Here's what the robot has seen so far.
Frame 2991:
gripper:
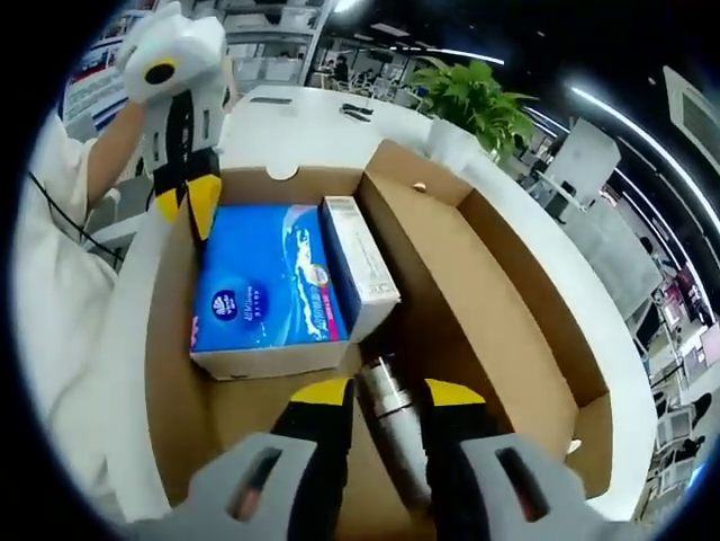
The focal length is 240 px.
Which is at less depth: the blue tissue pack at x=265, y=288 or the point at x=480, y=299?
The blue tissue pack at x=265, y=288 is closest.
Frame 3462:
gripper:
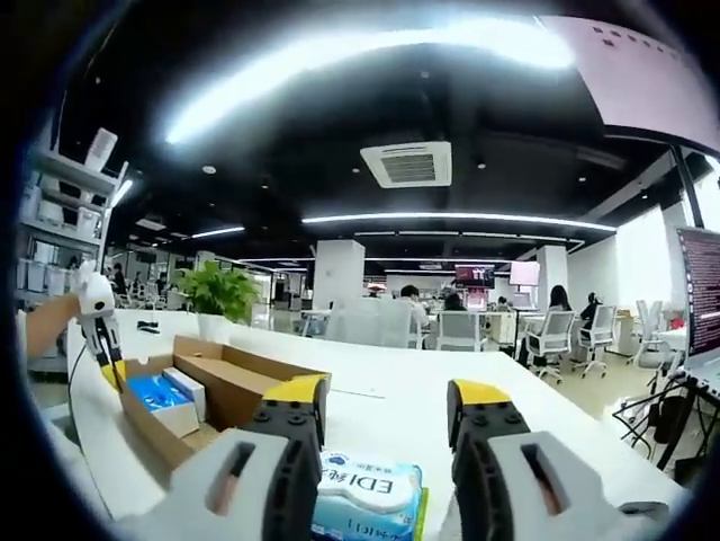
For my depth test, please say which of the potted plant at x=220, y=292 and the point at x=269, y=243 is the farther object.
The point at x=269, y=243.
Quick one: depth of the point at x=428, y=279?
4.785 m from the camera.
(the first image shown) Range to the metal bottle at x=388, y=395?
Estimated at 0.144 m.
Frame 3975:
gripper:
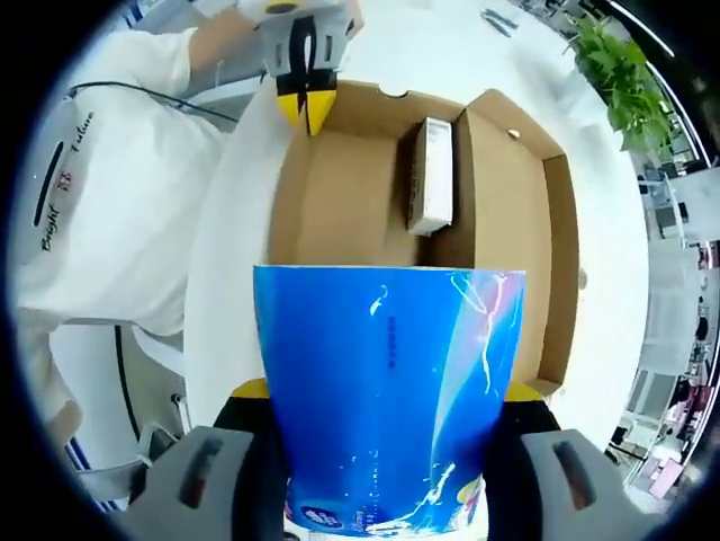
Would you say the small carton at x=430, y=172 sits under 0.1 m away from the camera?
No.
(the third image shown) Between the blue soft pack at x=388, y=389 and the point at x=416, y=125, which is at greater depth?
It's the point at x=416, y=125.
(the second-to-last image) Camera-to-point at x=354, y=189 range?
3.361 m, roughly.
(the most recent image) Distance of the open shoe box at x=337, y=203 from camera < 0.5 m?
Yes.
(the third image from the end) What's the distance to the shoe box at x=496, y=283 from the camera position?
Depth: 0.206 m.
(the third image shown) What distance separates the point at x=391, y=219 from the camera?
That's 0.259 m.
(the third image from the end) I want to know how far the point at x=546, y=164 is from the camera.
It's 3.831 m away.
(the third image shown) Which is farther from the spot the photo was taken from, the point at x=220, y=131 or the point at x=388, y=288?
The point at x=220, y=131 is further away.
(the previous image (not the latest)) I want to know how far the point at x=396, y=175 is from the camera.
Roughly 2.743 m from the viewpoint.
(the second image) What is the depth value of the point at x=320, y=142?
2.355 m, roughly.
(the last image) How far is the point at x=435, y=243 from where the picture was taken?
About 0.247 m.
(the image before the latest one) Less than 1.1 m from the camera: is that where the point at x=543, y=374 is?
No.
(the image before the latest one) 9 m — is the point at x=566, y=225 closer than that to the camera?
Yes.
